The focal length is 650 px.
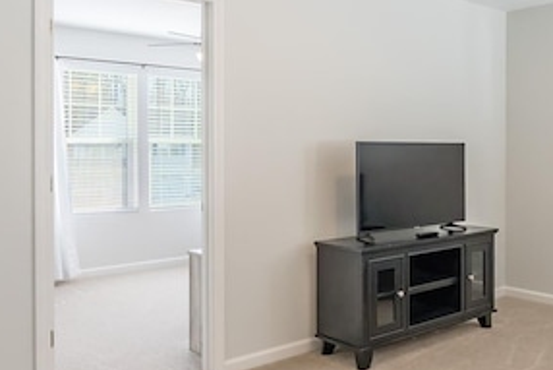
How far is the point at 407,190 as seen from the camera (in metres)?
4.12

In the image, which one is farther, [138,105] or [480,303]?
[138,105]

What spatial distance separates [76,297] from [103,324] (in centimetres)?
107

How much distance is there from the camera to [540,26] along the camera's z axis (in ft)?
16.5

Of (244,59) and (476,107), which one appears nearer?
(244,59)

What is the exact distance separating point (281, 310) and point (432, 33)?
7.73ft

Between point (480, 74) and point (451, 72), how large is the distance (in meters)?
0.38

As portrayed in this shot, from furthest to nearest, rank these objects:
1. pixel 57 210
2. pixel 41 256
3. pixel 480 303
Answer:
pixel 57 210
pixel 480 303
pixel 41 256

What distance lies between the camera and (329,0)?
4.13 metres

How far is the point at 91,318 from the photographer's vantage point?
16.8 feet

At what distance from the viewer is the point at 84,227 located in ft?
22.6

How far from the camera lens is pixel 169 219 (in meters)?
7.44

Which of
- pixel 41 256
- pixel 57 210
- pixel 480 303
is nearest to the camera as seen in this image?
pixel 41 256

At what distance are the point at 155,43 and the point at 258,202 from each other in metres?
4.06

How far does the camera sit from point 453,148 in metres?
4.39

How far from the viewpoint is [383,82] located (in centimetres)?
443

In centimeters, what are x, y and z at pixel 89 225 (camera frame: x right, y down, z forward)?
(-189, 42, 691)

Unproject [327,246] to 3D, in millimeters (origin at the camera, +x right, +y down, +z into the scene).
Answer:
(319, 374, 3906)

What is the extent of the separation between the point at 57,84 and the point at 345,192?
3.68 metres

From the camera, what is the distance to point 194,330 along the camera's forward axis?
4109 mm

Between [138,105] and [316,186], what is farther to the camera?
[138,105]

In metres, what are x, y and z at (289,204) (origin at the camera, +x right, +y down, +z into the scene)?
(0.09, 0.12, 3.96)

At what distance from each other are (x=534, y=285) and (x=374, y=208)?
80.3 inches
